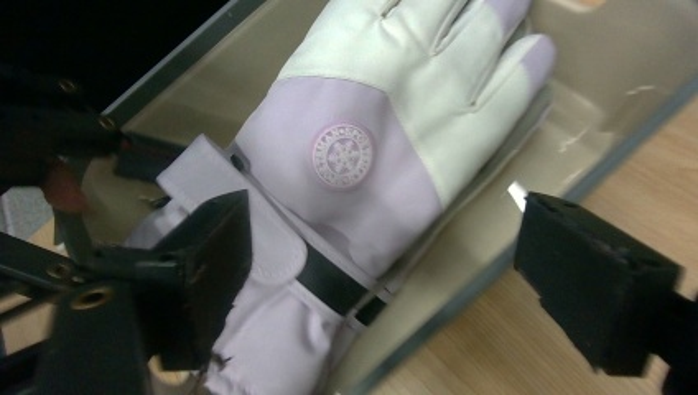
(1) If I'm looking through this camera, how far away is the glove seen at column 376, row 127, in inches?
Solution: Its depth is about 6.5 in.
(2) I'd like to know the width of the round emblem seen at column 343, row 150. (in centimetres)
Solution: About 2.7 cm.
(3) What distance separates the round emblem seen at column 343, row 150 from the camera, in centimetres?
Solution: The camera is 16.1 cm from the round emblem seen at column 343, row 150.
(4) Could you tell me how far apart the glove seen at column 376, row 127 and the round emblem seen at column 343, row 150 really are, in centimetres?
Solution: It comes to 1.9 cm.
